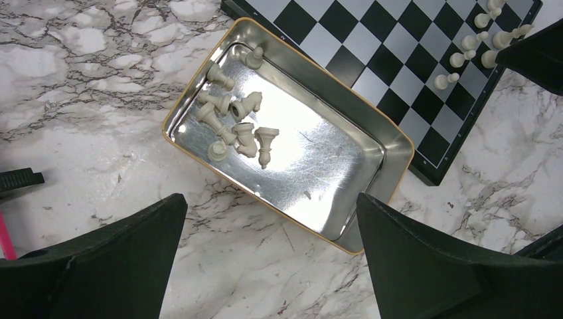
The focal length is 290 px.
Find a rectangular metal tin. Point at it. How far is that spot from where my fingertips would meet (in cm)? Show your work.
Where the fingertips would meet: pixel (270, 199), depth ~ 14.9 cm
Rectangular metal tin: pixel (319, 159), depth ~ 28.3 cm
Forward = object depth - fingertip depth = 28.3 - 14.9 = 13.4 cm
Right of the fingertips ~ 4.2 cm
Down from the fingertips ~ -2.2 cm
Total distance = sqrt(forward**2 + right**2 + down**2) = sqrt(13.4**2 + 4.2**2 + (-2.2)**2) = 14.2 cm
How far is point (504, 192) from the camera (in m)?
0.351
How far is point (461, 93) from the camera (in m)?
0.316
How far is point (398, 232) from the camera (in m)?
0.097
